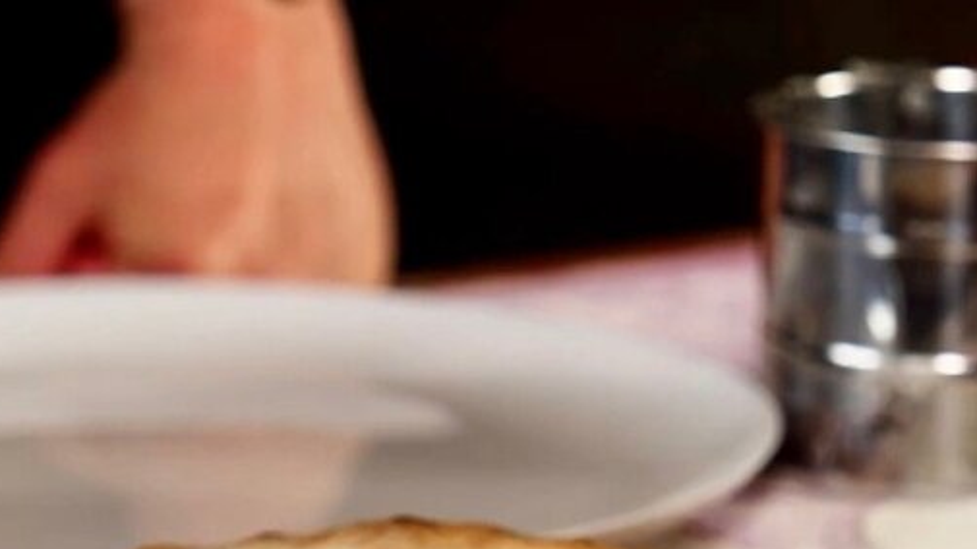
Query: What's the range from the camera to the metal utensil at (950,271) in cm? Format: JSON
Result: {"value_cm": 118.6}
